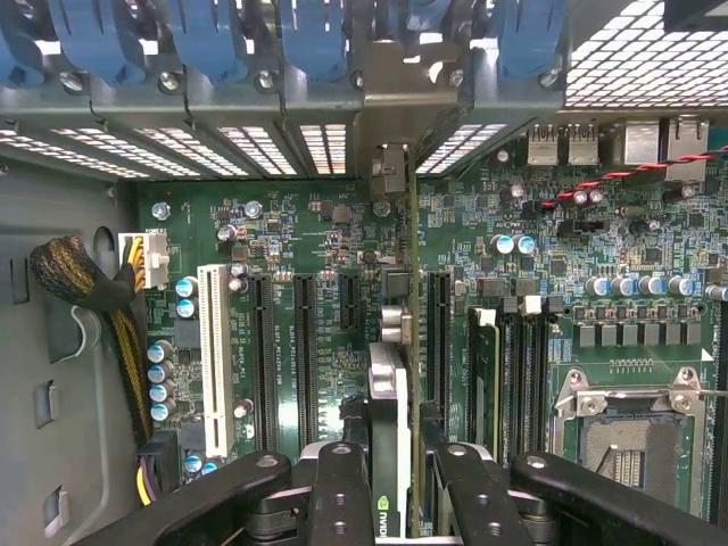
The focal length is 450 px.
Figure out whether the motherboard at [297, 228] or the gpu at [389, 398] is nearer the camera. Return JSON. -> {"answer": "gpu"}
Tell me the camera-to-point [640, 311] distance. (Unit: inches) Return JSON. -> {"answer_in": 8.4}
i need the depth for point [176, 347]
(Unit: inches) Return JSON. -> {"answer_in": 8.1}
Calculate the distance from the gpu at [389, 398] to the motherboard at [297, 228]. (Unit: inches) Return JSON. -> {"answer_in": 4.0}
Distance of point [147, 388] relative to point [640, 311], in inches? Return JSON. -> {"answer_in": 9.3}
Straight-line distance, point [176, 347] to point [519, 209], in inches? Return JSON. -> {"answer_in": 6.7}
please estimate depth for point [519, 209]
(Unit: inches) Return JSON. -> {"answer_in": 8.2}
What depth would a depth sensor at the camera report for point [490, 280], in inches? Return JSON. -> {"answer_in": 8.2}
